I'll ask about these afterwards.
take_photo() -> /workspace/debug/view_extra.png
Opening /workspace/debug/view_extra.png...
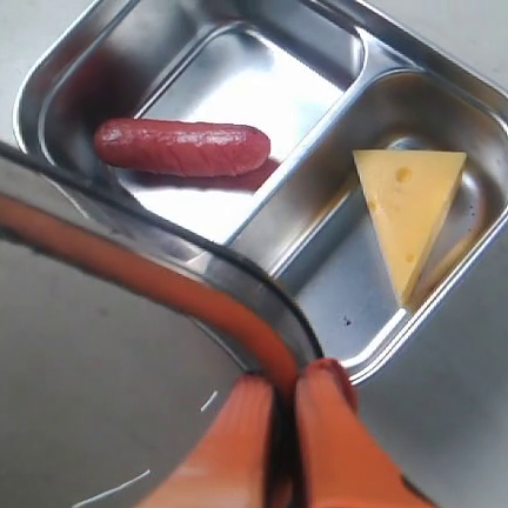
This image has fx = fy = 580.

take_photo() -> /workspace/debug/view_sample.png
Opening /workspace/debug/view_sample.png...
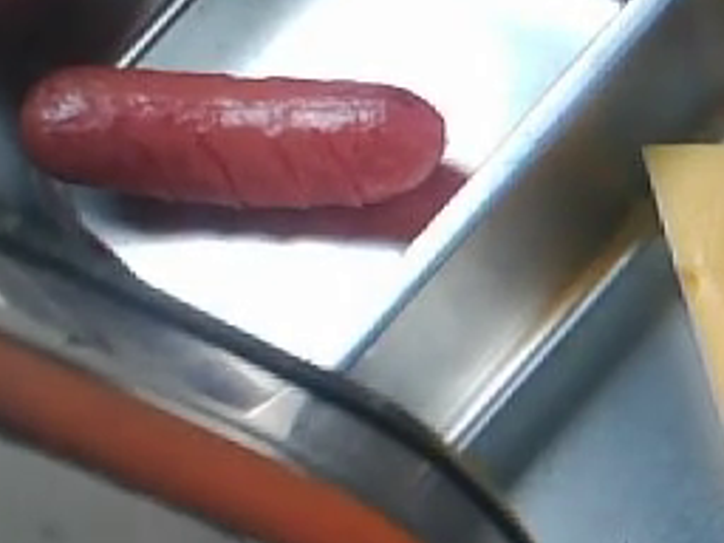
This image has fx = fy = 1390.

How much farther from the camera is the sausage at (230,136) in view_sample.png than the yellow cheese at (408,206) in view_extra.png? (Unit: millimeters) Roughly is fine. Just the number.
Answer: 41
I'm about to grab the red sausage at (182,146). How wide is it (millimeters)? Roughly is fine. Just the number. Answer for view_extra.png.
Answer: 30
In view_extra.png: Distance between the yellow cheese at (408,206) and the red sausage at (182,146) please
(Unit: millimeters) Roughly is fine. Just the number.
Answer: 120
